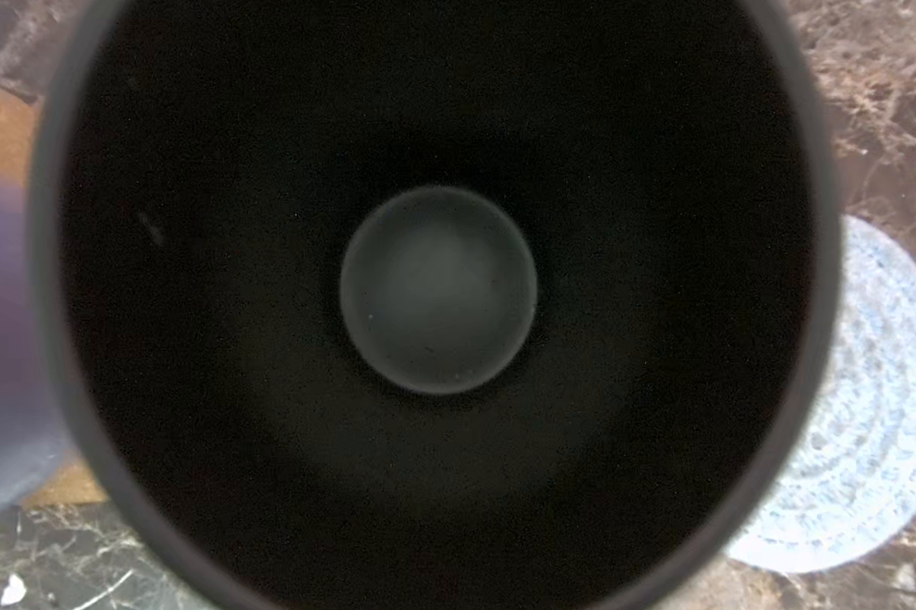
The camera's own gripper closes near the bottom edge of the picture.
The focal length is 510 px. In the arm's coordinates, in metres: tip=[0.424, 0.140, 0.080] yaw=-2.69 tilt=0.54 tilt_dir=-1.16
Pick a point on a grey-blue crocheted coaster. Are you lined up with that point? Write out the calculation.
Grey-blue crocheted coaster: at (873, 415)
Going straight down, the gripper lands at: (449, 597)
Gap right in the picture ≈ 0.137 m
Gap up in the picture ≈ 0.022 m
Picture right, in the arm's axes = (cos(yaw), sin(yaw)) = (cos(-2.69), sin(-2.69)) = (-0.900, -0.436)
Picture up, in the arm's axes = (-sin(yaw), cos(yaw)) = (0.436, -0.900)
Move = gap right × picture right + gap up × picture up = 0.137 × (-0.900, -0.436) + 0.022 × (0.436, -0.900) = (-0.114, -0.080) m
New position = tip + move = (0.424, 0.140) + (-0.114, -0.080) = (0.310, 0.060) m
Distance to move = √((-0.114)² + (-0.080)²) = 0.139 m
Lined up (within 0.02 m)? 0.139 ≥ 0.02, so no
